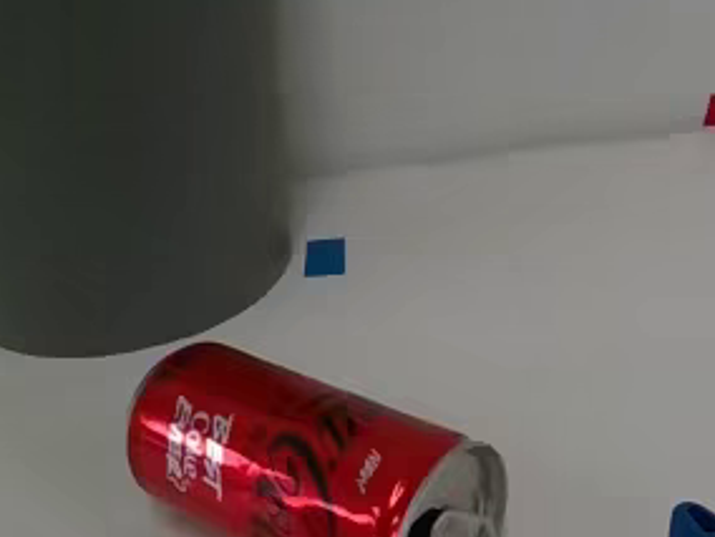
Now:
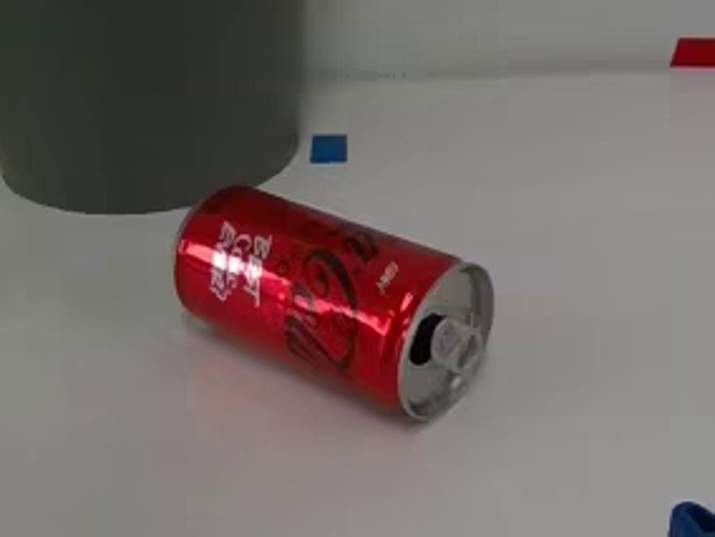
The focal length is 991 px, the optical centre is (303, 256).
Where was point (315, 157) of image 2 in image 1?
[310, 269]
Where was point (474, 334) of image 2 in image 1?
[485, 523]
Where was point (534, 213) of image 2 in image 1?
[555, 329]
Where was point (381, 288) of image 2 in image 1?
[361, 485]
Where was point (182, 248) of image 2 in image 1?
[135, 424]
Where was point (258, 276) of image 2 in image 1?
[218, 464]
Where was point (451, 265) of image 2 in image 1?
[452, 446]
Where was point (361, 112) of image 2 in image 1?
[359, 211]
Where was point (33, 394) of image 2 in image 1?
out of view
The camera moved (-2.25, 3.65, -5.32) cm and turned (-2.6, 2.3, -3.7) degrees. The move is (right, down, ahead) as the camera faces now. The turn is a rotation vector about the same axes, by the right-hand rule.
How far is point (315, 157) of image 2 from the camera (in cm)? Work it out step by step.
Same point in image 1: (310, 269)
Lens distortion: small
Without the rotation = (310, 269) rotated by (2.6, -2.3, 3.7) degrees = (271, 223)
Shift in y = 223 - 157 = 66 px
Pixels from centre = 223 - 256 = -33 px
Depth = (focal length * move down - pixels from centre * move ahead) / shift = (991 * 3.65 - (-33) * (-5.32)) / 66 = (3617.15 - 175.56) / 66 = 3441.59 / 66 = 52.1 cm
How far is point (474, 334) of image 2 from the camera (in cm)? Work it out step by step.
Same point in image 1: (485, 523)
Lens distortion: small
Without the rotation = (485, 523) rotated by (2.6, -2.3, 3.7) degrees = (427, 484)
Shift in y = 484 - 334 = 150 px
Pixels from centre = 484 - 256 = 228 px
Depth = (focal length * move down - pixels from centre * move ahead) / shift = (991 * 3.65 - 228 * (-5.32)) / 150 = (3617.15 - (-1212.96)) / 150 = 4830.11 / 150 = 32.2 cm
